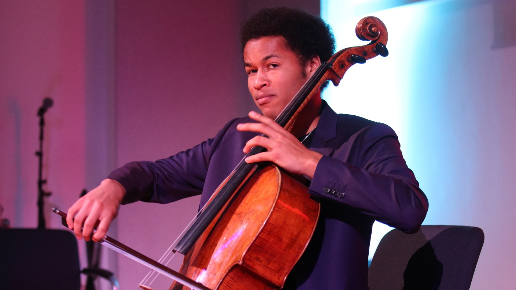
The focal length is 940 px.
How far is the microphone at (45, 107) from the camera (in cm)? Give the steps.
Edges: (49, 97), (40, 116)
Physical size parallel to the image plane ≈ 13.4 cm
Apparent size = √((49 − 40)² + (116 − 97)²) = 21 px
Distance = focal length × physical size ÷ apparent size = 940 × 13.4 ÷ 21 = 599.8 cm
